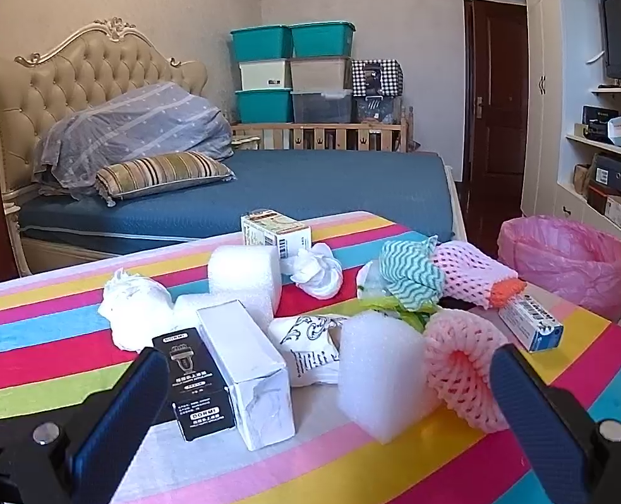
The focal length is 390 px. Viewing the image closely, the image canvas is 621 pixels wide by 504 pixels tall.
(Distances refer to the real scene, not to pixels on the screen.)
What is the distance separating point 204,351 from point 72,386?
13.7 centimetres

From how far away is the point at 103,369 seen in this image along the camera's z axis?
1.001 ft

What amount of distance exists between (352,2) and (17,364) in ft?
14.896

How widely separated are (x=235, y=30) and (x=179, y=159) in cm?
257.0

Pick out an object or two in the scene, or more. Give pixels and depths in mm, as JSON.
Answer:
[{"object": "striped table", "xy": [14, 368], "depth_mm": 289}]

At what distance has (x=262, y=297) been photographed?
1.066 ft

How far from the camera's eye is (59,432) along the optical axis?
0.211ft

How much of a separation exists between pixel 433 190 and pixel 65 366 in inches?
55.23

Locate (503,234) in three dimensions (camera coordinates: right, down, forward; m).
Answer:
(0.288, -0.026, 0.534)

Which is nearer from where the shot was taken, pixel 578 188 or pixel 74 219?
pixel 74 219

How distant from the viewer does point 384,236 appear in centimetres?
60.1

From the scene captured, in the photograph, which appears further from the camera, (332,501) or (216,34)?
(216,34)

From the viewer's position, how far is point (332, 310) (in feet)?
1.312

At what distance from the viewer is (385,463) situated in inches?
8.70

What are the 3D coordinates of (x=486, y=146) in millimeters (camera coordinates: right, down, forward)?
(1825, -1095, 3654)

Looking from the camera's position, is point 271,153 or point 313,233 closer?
point 313,233

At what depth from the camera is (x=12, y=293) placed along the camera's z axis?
430mm

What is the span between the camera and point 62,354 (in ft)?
1.044
